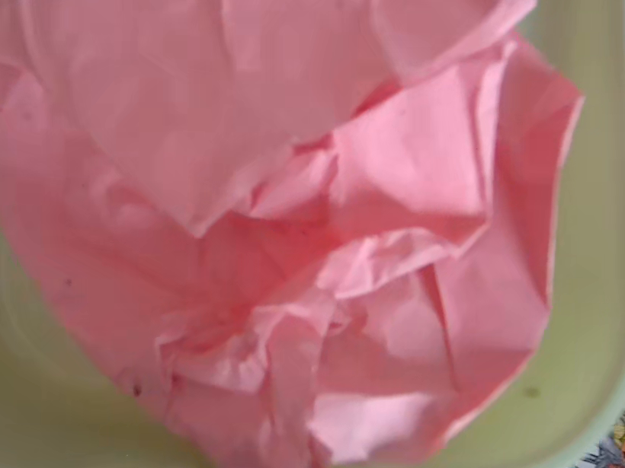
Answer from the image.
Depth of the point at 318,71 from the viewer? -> 6.2 centimetres
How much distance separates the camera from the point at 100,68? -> 6.3 centimetres
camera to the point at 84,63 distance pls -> 6.3 centimetres
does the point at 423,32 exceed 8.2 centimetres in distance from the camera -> Nope
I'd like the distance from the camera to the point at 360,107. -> 6.3 centimetres
